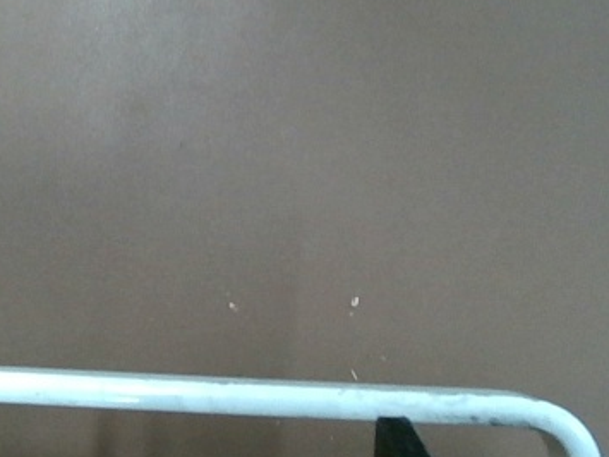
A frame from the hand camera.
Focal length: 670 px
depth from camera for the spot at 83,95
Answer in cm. 29
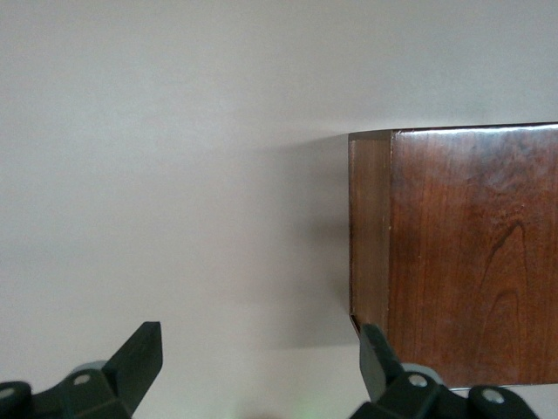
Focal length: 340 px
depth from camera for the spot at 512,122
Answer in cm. 59
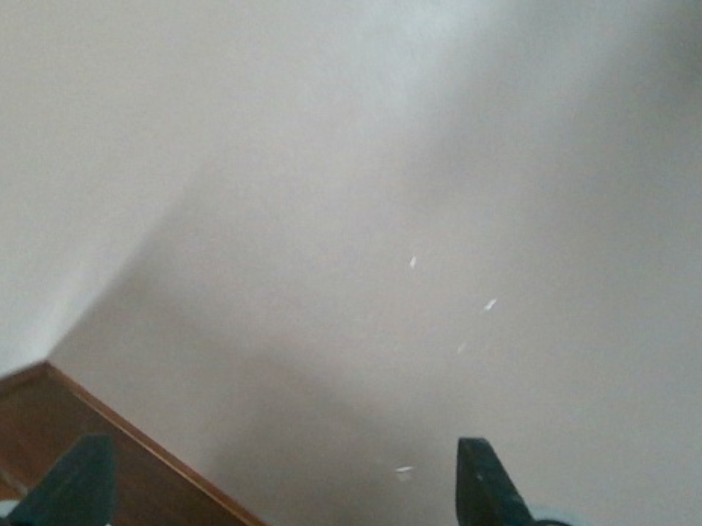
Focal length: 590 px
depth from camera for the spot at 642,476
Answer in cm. 37
